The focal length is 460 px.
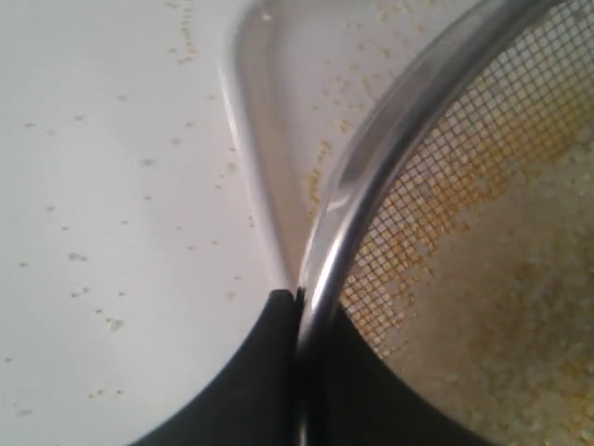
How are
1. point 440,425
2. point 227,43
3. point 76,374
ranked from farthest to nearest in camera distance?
point 76,374 → point 227,43 → point 440,425

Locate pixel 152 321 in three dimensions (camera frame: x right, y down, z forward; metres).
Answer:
(-0.061, 0.050, 0.196)

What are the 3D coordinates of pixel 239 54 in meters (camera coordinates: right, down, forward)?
(-0.021, -0.057, 0.176)

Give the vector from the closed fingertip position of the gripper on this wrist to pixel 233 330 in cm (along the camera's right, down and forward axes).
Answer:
(-2.9, 2.4, 8.1)

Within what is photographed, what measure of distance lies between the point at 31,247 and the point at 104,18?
0.095 metres

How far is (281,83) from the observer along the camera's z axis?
183 millimetres

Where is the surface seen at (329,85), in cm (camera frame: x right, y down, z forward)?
(1.3, -4.7, 18.5)

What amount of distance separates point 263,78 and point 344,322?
0.115 m

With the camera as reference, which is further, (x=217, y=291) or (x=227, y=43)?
(x=217, y=291)

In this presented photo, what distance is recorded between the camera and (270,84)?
182 mm

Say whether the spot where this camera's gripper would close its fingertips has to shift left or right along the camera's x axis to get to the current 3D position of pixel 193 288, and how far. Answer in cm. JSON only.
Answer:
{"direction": "left", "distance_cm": 4.5}

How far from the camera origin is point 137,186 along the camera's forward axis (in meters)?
0.187

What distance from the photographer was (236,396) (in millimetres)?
71

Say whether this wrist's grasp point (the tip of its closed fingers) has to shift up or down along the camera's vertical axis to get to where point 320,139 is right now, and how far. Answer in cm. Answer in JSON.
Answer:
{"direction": "up", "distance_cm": 5.8}

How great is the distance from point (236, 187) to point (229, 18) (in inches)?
2.57

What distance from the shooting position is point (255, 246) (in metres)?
0.195

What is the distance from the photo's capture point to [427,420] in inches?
2.54

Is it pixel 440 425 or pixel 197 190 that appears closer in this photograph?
pixel 440 425

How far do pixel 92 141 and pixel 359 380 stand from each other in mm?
150

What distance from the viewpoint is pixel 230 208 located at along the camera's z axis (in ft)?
0.631

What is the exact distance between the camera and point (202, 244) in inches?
7.62

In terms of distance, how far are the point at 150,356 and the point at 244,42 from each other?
0.136m

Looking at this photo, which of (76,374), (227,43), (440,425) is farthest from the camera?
(76,374)

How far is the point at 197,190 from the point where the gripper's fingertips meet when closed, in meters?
0.090

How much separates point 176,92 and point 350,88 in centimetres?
7.0

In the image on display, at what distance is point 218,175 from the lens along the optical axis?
0.190m

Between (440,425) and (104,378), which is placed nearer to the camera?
(440,425)
